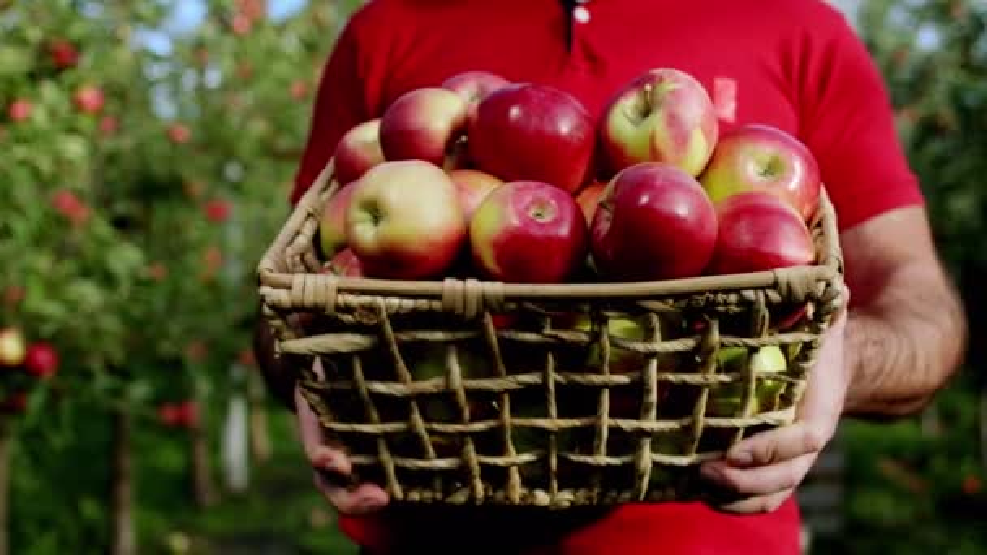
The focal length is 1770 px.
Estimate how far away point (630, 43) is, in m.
1.37
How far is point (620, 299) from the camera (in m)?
1.01
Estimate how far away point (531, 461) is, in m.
1.08
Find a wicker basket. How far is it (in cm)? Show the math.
Pixel: (541, 372)
Endpoints: (278, 348), (804, 377)
Span in pixels = √((804 - 278)² + (377 - 348)²) = 527 px
True span ≈ 31.4 cm
Distance = focal length × true span / span in pixels = 1770 × 31.4 / 527 = 105.5 cm
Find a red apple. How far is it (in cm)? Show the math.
Pixel: (653, 224)
Endpoints: (591, 247), (711, 205)
Span in pixels = √((711 - 591)² + (247 - 205)²) = 127 px
True span ≈ 7.7 cm
Distance = focal length × true span / span in pixels = 1770 × 7.7 / 127 = 107.3 cm
